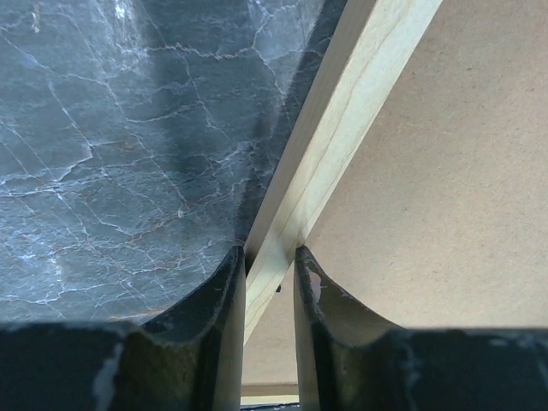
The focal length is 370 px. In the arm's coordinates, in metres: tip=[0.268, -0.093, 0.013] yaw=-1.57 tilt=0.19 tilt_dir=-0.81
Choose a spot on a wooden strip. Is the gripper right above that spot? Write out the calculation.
Wooden strip: at (383, 25)
Spot straight below the gripper: (268, 244)
Error right in the image: about 0.027 m
Error up in the image: about 0.088 m
Image right, in the arm's axes = (cos(yaw), sin(yaw)) = (cos(-1.57), sin(-1.57)) = (0.001, -1.000)
Image up, in the arm's axes = (-sin(yaw), cos(yaw)) = (1.000, 0.001)
Move = error right * image right + error up * image up = 0.027 * (0.001, -1.000) + 0.088 * (1.000, 0.001) = (0.088, -0.027) m
New position = tip + move = (0.268, -0.093) + (0.088, -0.027) = (0.356, -0.120) m
Distance to move = sqrt(0.088^2 + (-0.027)^2) = 0.092 m
Lined up (within 0.02 m)? 0.092 >= 0.02, so no
